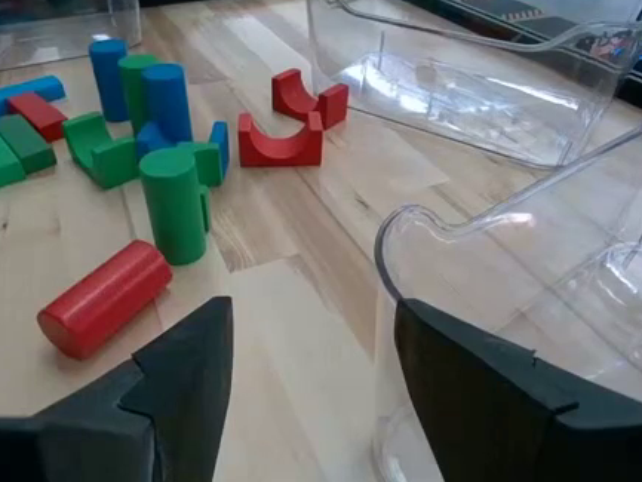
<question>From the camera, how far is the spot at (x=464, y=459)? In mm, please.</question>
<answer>80 millimetres.</answer>
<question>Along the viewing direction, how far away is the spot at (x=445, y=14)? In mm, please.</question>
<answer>631 millimetres.</answer>
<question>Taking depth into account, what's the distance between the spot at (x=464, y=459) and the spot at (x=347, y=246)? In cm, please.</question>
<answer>21.4 centimetres.</answer>
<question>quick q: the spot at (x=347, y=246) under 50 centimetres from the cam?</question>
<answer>Yes.</answer>
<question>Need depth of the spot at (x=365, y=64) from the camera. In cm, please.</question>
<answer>40.3 centimetres.</answer>
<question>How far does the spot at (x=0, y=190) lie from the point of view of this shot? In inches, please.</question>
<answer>12.5 inches.</answer>
